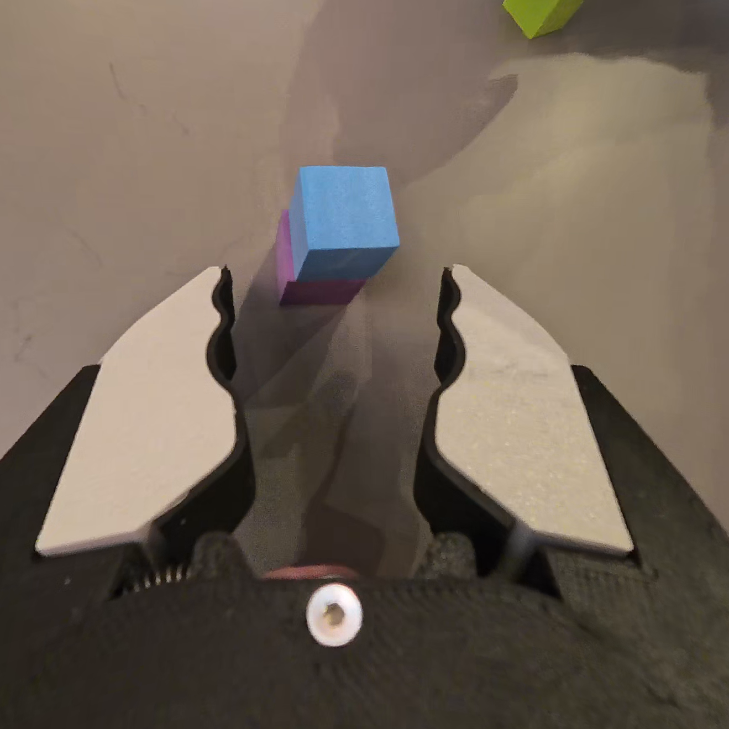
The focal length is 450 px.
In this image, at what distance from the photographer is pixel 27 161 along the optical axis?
0.14 meters

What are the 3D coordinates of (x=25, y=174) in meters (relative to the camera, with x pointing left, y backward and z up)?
(0.116, -0.138, 0.066)

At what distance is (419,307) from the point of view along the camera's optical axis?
17.2 cm

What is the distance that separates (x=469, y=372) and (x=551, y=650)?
1.83 inches

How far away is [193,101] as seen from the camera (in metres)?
0.16

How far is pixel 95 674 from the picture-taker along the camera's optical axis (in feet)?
0.16

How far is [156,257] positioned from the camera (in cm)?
14.6

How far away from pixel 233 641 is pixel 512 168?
0.21 metres

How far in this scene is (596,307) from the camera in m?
0.20

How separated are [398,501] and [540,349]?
0.265 ft

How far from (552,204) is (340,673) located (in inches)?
8.03

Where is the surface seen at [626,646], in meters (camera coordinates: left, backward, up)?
(-0.029, -0.057, -0.031)

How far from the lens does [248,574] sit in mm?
61

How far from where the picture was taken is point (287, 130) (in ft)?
0.55

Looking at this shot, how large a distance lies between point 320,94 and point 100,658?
19.5 cm

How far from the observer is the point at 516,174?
19.8 centimetres

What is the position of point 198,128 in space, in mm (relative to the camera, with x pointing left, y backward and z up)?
(65, -158, 93)
